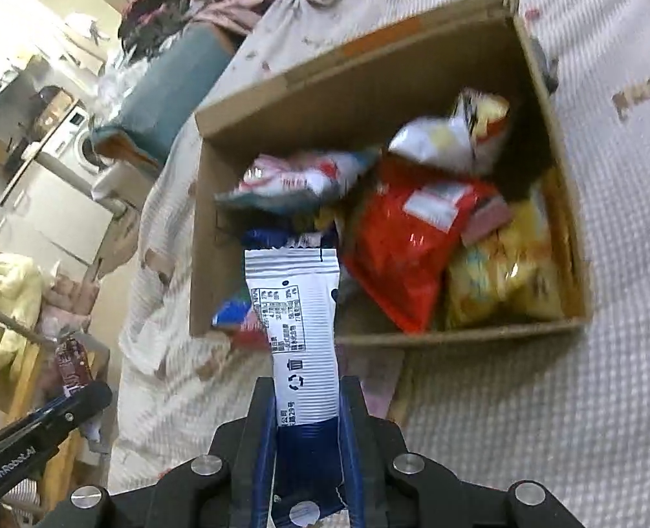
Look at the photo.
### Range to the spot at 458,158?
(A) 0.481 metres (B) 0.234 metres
B

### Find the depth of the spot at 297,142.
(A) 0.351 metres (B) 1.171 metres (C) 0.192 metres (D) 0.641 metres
A

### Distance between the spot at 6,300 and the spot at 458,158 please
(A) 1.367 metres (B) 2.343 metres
B

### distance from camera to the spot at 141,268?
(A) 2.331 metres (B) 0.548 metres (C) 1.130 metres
B

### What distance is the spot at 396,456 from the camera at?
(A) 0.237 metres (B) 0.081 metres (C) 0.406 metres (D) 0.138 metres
B

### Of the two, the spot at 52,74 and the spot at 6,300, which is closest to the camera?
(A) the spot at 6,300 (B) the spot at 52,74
A

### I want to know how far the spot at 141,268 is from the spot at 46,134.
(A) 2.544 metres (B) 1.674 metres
A

